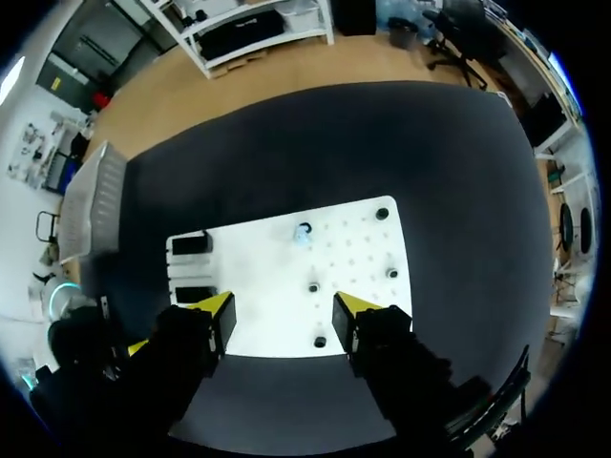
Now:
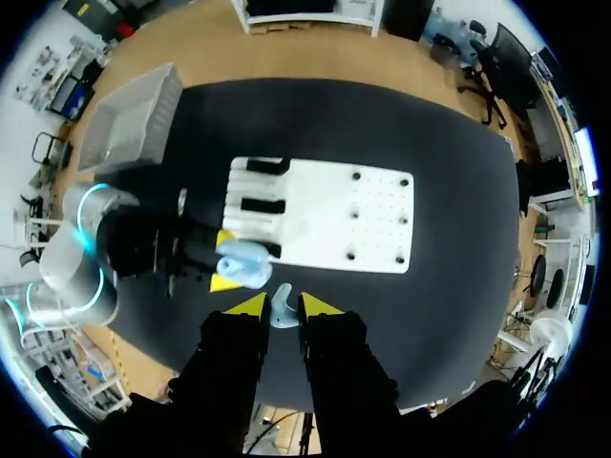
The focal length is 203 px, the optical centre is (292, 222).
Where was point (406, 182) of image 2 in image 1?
[384, 212]
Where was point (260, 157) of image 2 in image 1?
[188, 234]
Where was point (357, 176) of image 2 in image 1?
[307, 226]
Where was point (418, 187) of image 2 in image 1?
[404, 212]
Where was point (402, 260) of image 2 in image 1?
hidden
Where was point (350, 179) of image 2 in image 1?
[299, 235]
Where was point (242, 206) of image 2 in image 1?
[178, 298]
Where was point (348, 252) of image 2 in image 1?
[317, 336]
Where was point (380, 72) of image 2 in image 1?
[347, 78]
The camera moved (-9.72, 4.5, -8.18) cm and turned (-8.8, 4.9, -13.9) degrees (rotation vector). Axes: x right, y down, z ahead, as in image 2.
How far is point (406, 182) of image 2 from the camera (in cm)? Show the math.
Match in image 1: (384, 212)
Lens distortion: too large to triangulate
Depth ≈ 27.3 cm
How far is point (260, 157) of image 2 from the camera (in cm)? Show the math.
Match in image 1: (188, 234)
Lens distortion: too large to triangulate
Depth ≈ 31.4 cm
